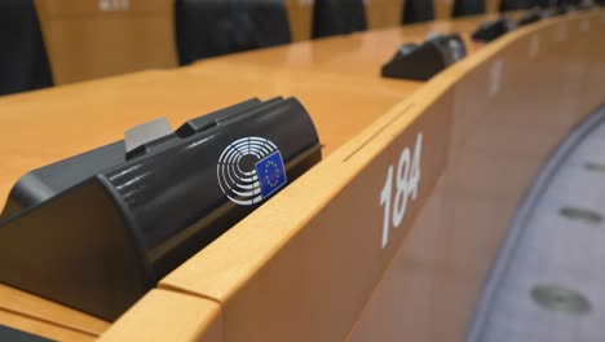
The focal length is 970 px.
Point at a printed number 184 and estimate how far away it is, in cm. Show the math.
Position in the image: (401, 188)
Opposite edges: (383, 248), (419, 132)
Apparent size = sqrt((419 - 383)^2 + (248 - 132)^2) = 121 px
Physical size ≈ 11.0 cm
Depth = focal length * physical size / apparent size = 970 * 11.0 / 121 = 88.2 cm
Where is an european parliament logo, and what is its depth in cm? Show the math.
Position in the image: (251, 170)
Opposite edges: (224, 192), (277, 148)
Apparent size = sqrt((277 - 224)^2 + (192 - 148)^2) = 69 px
Physical size ≈ 4.7 cm
Depth = focal length * physical size / apparent size = 970 * 4.7 / 69 = 66.1 cm
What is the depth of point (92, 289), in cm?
58.3
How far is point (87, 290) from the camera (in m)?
0.585
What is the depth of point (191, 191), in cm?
60.3
